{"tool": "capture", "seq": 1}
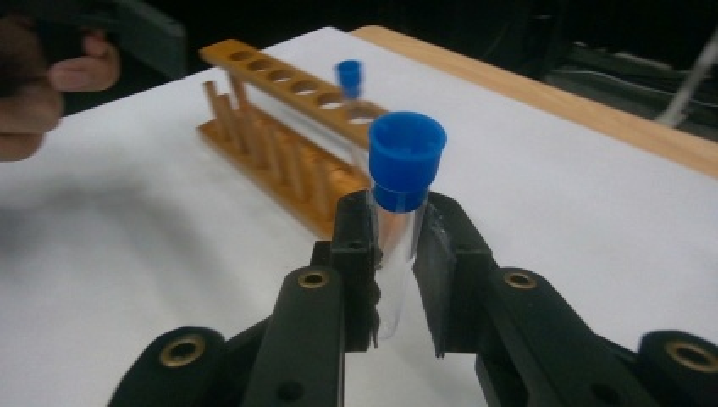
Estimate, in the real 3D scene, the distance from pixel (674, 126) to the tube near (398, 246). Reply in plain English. Straight line: 180.9 centimetres.
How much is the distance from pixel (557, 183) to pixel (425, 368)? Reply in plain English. They're about 20.3 centimetres apart.
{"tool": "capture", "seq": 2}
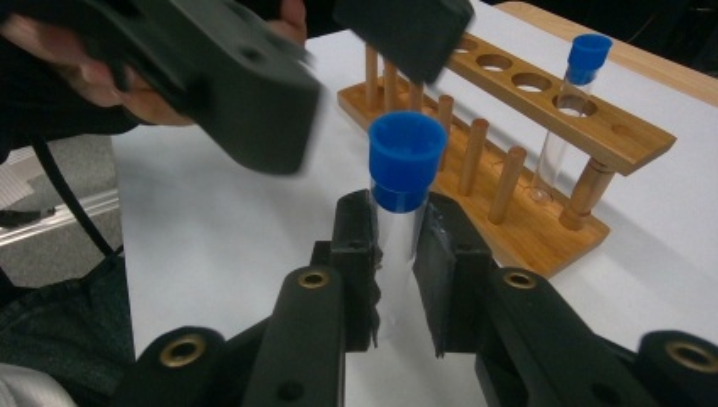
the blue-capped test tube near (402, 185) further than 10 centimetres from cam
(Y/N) N
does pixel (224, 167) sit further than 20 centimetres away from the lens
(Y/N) Y
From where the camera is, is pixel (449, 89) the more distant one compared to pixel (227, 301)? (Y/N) Y
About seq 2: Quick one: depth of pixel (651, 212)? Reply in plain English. The depth is 25.5 centimetres.
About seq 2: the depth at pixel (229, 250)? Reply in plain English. 24.9 centimetres from the camera.
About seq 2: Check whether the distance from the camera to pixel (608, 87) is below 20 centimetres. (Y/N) N
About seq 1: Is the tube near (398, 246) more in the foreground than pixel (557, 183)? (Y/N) Y
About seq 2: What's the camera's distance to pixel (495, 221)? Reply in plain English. 23.4 centimetres from the camera.
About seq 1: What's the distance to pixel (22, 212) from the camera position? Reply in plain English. 31.9 centimetres.
